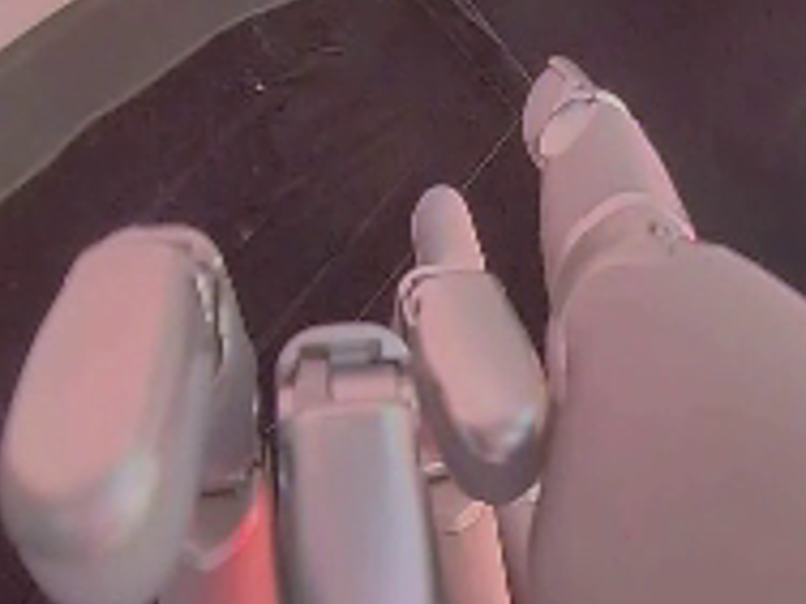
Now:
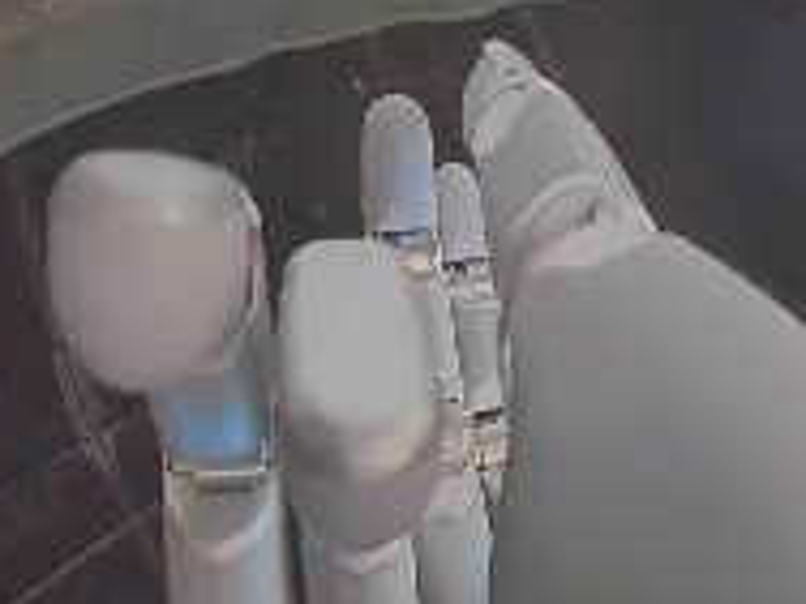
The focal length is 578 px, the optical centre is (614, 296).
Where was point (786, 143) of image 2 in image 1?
out of view
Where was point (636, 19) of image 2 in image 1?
out of view
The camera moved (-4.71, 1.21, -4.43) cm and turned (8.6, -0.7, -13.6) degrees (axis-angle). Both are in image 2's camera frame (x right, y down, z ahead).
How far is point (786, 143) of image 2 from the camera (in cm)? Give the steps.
Same point in image 1: out of view, so can't triangulate
Estimated depth ≈ 89.4 cm
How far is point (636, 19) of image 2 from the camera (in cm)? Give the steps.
Same point in image 1: out of view, so can't triangulate
Estimated depth ≈ 90.4 cm
